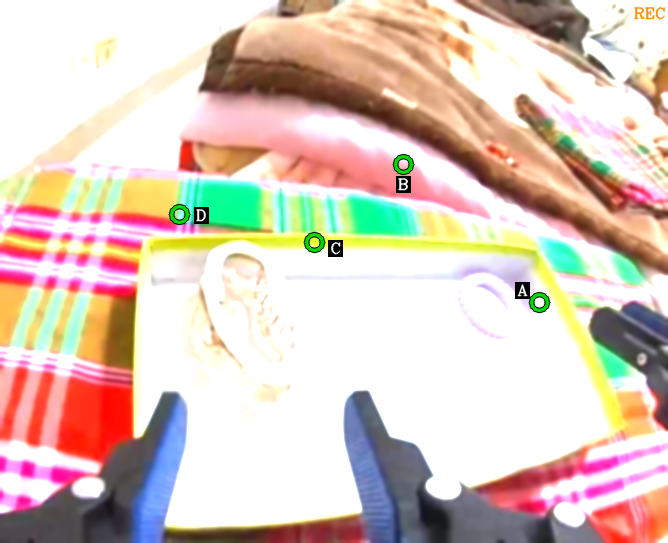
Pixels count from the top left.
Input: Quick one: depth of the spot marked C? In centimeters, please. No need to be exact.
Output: Roughly 26 cm.
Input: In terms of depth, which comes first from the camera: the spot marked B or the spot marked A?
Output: The spot marked A.
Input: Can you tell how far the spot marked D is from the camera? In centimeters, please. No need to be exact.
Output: Roughly 28 cm.
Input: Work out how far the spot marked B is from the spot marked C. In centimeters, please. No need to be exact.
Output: Roughly 24 cm.
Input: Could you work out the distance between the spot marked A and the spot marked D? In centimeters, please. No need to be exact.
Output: Roughly 27 cm.
